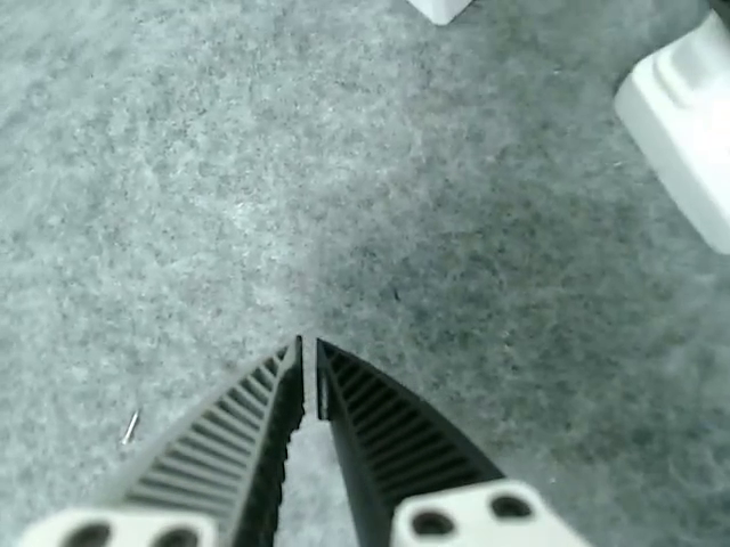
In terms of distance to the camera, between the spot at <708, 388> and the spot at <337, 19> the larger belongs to the spot at <337, 19>.
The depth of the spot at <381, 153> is 14.2 cm.
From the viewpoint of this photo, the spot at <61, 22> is 16.5 cm away.
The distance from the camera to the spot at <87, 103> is 16.1 cm.
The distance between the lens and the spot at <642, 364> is 12.7 cm.
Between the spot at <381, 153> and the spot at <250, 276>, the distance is 5.1 cm.
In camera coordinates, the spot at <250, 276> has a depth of 14.8 cm.
